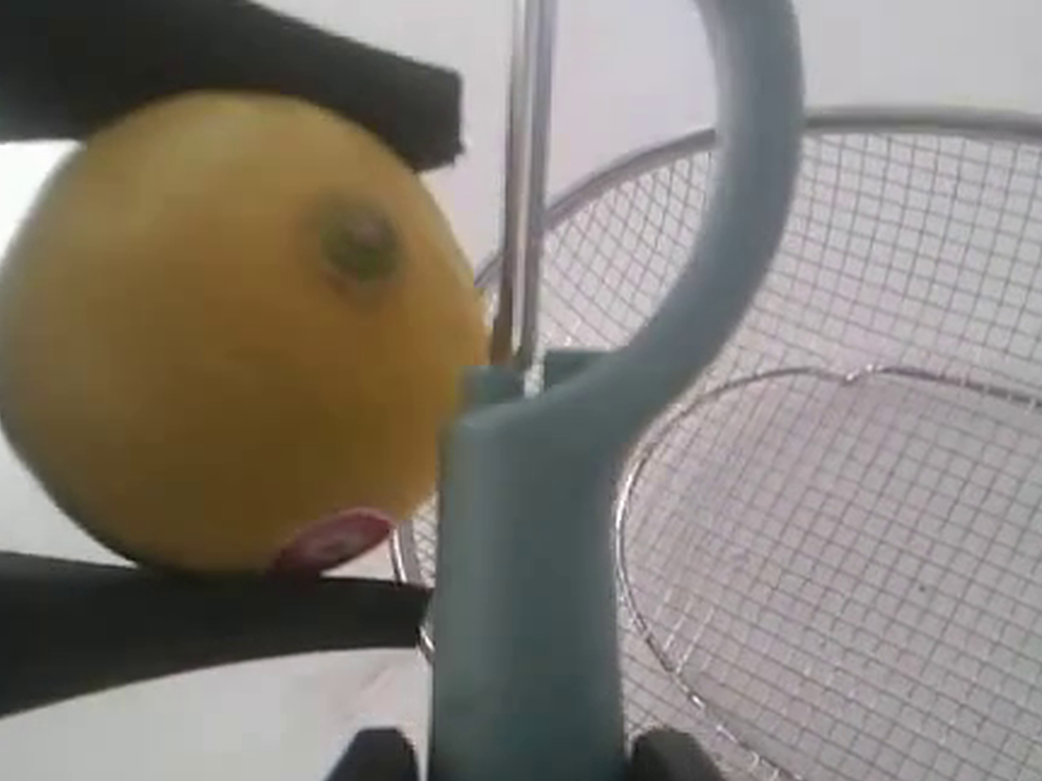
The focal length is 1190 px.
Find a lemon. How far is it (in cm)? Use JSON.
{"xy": [211, 330], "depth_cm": 12.2}
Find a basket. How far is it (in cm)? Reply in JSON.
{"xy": [948, 586], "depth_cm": 33.0}
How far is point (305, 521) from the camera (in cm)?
13.2
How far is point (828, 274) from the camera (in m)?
0.369
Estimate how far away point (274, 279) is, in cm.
12.2
